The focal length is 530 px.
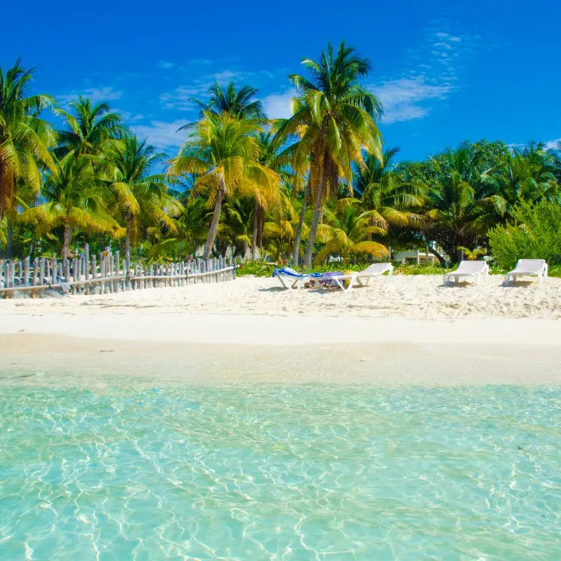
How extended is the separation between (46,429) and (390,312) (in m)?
8.11

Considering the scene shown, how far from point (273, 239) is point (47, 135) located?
65.3ft

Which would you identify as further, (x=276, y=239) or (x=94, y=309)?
(x=276, y=239)

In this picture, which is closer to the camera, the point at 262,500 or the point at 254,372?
the point at 262,500

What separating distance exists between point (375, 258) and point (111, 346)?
30.1 meters

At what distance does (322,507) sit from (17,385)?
4.09 meters

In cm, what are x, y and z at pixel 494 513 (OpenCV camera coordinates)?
(125, 136, 312)

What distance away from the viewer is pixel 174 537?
2877mm

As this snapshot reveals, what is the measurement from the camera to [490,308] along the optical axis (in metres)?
11.1

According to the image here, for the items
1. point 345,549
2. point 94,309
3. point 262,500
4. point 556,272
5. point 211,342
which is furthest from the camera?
point 556,272

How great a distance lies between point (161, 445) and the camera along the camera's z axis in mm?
4109

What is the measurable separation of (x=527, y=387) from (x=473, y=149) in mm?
42639

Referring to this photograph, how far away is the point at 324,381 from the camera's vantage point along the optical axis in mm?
6055

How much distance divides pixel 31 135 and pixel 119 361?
1457 centimetres

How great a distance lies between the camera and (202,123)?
75.2 ft

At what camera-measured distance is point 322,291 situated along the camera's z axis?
14734mm

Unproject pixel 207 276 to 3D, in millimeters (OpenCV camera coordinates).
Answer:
(-2837, -142, 20734)

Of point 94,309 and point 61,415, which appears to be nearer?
point 61,415

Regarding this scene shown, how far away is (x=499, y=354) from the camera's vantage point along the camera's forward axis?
733cm

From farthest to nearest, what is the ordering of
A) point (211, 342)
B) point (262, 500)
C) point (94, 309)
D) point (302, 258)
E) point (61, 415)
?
1. point (302, 258)
2. point (94, 309)
3. point (211, 342)
4. point (61, 415)
5. point (262, 500)

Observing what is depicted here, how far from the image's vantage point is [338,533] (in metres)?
2.90

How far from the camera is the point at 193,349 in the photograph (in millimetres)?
7969

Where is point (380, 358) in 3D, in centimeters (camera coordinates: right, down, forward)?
(135, 106, 723)
